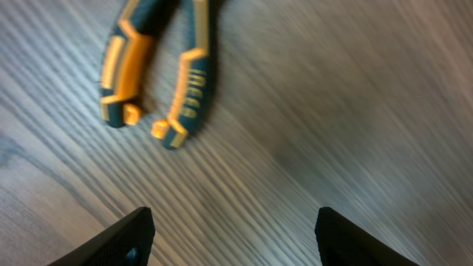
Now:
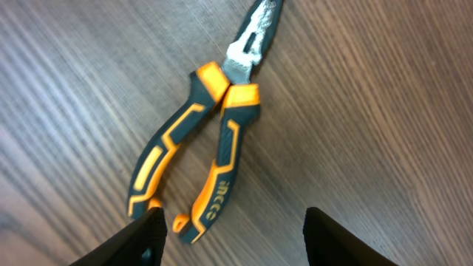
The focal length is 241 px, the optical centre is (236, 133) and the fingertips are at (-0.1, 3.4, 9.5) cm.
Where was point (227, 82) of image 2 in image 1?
out of view
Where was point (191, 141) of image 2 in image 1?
[160, 36]
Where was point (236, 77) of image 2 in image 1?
out of view
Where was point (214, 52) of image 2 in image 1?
out of view
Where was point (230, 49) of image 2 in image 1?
out of view
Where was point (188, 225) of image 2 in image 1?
[169, 130]
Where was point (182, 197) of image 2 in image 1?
[164, 105]
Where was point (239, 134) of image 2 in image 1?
[208, 11]
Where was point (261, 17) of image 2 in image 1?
out of view
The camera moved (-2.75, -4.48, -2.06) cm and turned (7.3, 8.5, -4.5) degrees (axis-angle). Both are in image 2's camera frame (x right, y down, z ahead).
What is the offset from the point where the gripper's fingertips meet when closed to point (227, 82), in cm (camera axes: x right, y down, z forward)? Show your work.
Same point in image 1: out of view, so can't triangulate
Estimated depth ≈ 12.7 cm
Right of the camera = (x − centre x) × depth / focal length = (227 − 236) × 12.7 / 241 = -0.5 cm
Down from the camera = (y − centre y) × depth / focal length = (82 − 133) × 12.7 / 241 = -2.7 cm
From the fingertips = (right, down, depth) − fingertips = (-0.5, -2.7, 12.7) − (-0.1, 3.4, 9.5) = (-0.4, -6.1, 3.2) cm
Would closing now pinch that exact spot? no
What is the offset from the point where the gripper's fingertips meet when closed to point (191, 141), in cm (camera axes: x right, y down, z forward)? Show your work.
Same point in image 1: (160, 36)
Lens distortion: small
Without the rotation = (160, 36) rotated by (-7.3, -8.5, 4.5) degrees = (130, 59)
Disparity in y = 59 − 141 = -82 px
Pixels from centre = 59 − 133 = -74 px
Depth = (focal length × move down − pixels from centre × move ahead) / disparity = (241 × (-4.48) − (-74) × (-2.06)) / (-82) = (-1079.68 − 152.44) / (-82) = -1232.12 / (-82) = 15.0 cm
Right of the camera = (x − centre x) × depth / focal length = (191 − 236) × 15.0 / 241 = -2.8 cm
Down from the camera = (y − centre y) × depth / focal length = (141 − 133) × 15.0 / 241 = 0.5 cm
From the fingertips = (right, down, depth) − fingertips = (-2.8, 0.5, 15.0) − (-0.1, 3.4, 9.5) = (-2.7, -2.9, 5.5) cm
Would closing now pinch that exact spot? no
